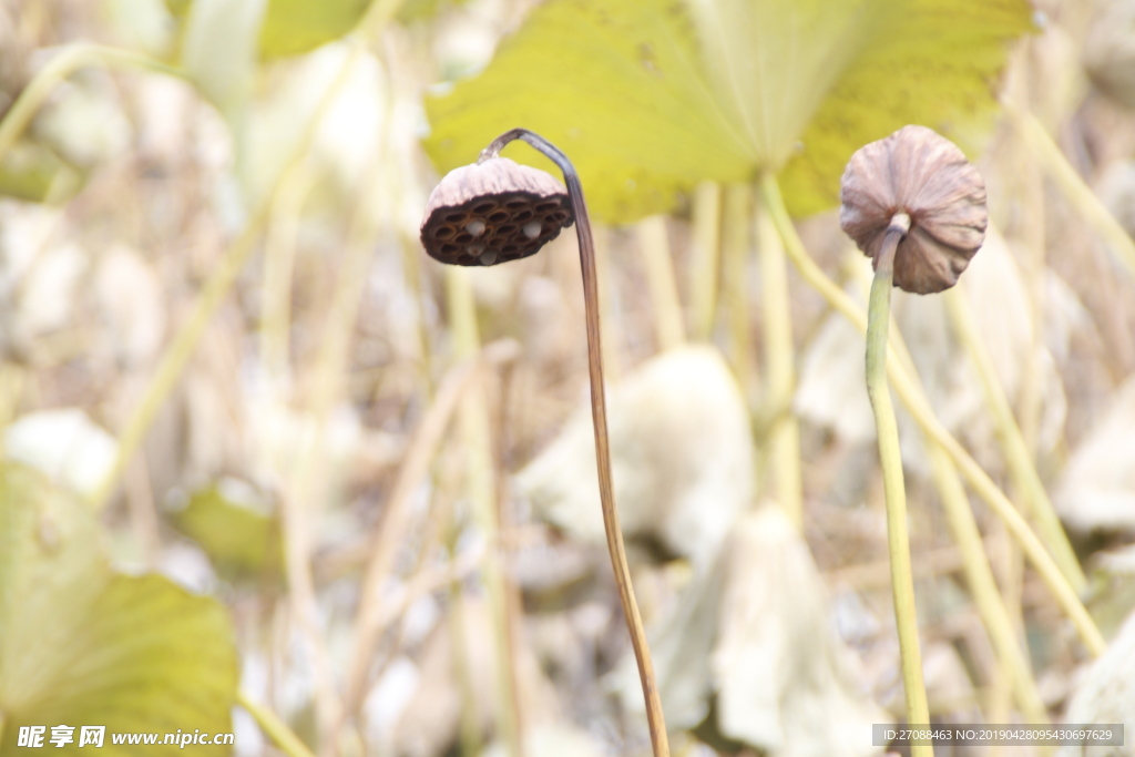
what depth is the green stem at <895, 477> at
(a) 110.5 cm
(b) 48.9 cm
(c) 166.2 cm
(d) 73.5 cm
(d)
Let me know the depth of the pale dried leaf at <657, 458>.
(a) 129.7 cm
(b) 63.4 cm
(a)
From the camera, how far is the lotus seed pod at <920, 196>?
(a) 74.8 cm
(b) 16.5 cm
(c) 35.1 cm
(a)
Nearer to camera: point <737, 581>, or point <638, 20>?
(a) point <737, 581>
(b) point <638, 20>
(b)
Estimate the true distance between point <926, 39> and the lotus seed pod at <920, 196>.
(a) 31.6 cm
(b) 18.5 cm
(a)
